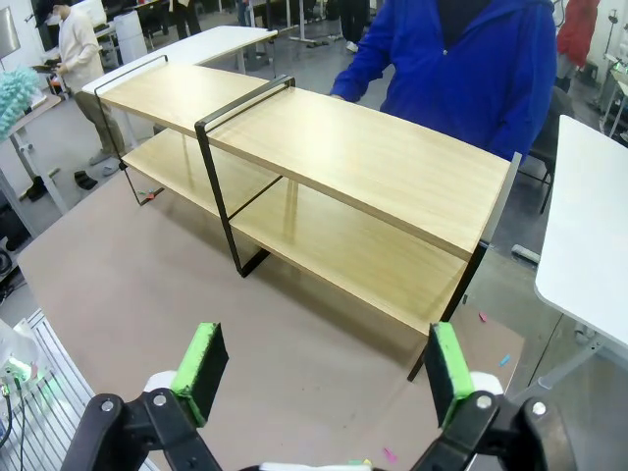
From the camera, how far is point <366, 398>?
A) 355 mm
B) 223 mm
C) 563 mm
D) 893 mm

C

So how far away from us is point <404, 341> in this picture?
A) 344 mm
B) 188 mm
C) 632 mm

C

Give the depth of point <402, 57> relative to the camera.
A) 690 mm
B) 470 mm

A

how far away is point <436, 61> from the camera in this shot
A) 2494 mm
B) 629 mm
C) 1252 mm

B

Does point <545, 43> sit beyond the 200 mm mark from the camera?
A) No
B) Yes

B

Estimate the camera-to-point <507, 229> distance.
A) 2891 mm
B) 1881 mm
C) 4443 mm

B

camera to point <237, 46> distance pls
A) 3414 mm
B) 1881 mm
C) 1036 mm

B

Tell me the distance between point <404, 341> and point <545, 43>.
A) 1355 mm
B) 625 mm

B

